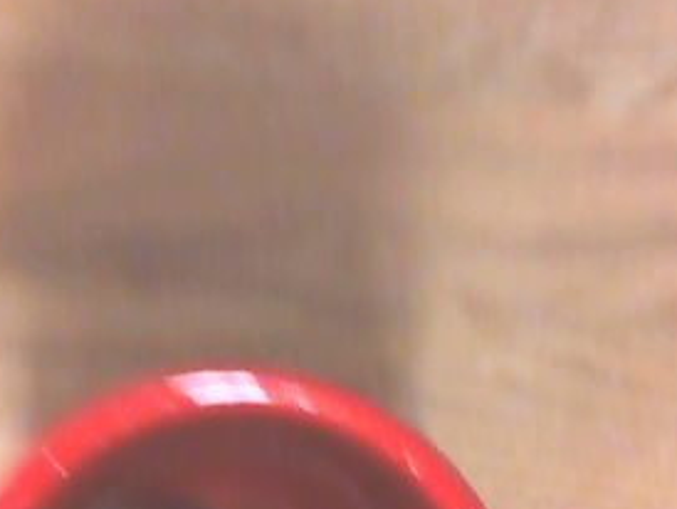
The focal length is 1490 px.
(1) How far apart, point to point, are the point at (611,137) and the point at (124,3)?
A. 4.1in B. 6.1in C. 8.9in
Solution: A. 4.1in
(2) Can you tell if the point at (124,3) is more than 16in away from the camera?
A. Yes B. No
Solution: B. No
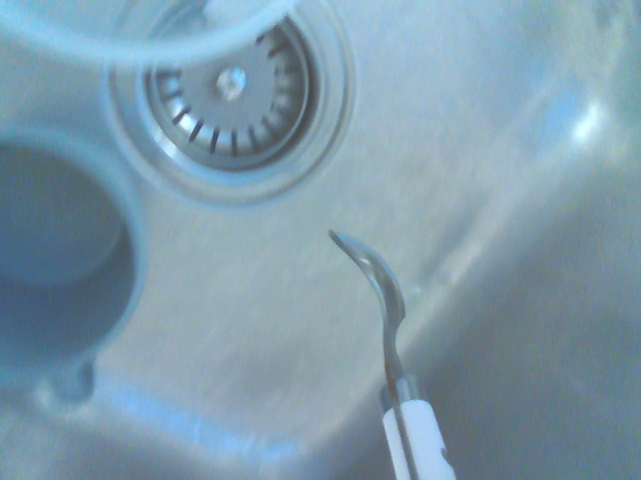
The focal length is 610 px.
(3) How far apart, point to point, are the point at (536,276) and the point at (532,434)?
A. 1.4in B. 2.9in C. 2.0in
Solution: B. 2.9in
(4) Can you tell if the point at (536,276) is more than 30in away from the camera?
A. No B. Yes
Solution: A. No
